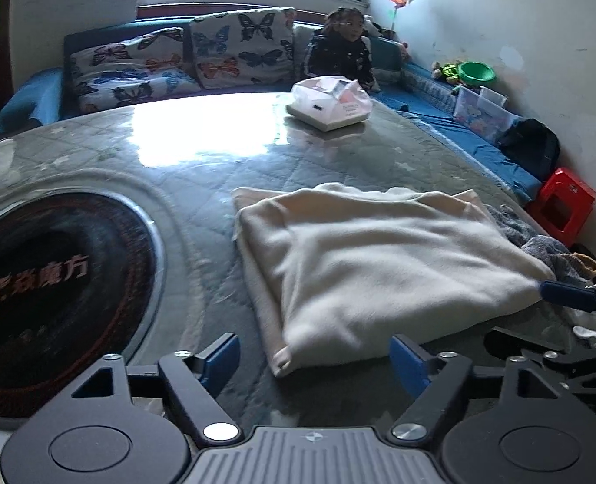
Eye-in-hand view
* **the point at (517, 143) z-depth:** 1.532 meters
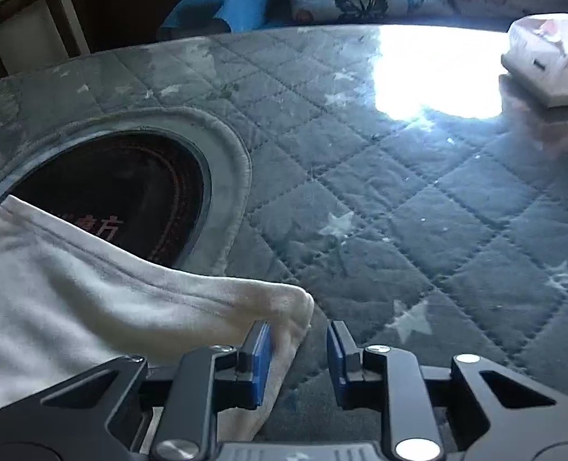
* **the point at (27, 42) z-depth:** 1.969 meters
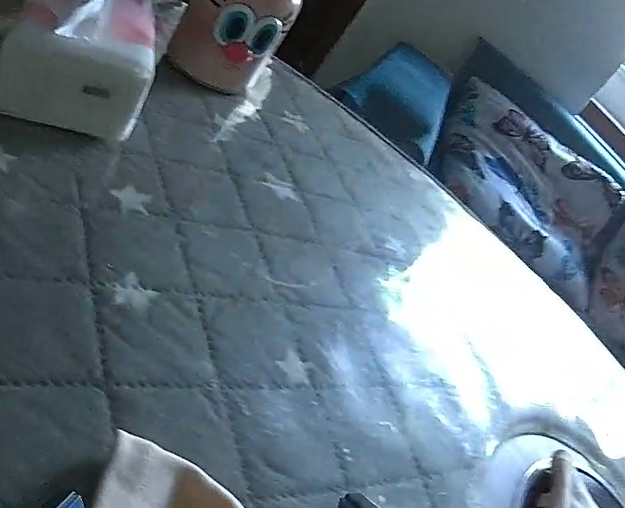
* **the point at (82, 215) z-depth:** 0.286 meters
